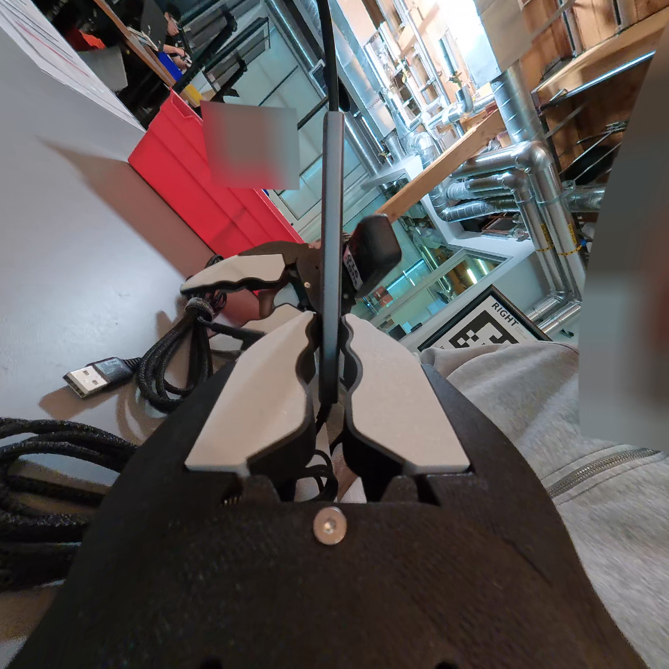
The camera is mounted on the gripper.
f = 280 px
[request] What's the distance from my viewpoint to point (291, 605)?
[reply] Its depth is about 0.04 m.
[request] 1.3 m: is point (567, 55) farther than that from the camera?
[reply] Yes
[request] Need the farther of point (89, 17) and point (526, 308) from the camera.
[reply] Point (526, 308), I'd say.
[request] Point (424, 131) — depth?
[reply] It's roughly 3.58 m from the lens.
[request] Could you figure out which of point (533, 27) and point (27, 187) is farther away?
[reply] Point (533, 27) is farther.
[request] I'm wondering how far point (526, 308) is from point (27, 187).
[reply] I get 3.78 m.
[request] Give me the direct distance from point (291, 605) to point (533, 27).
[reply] ~3.88 m
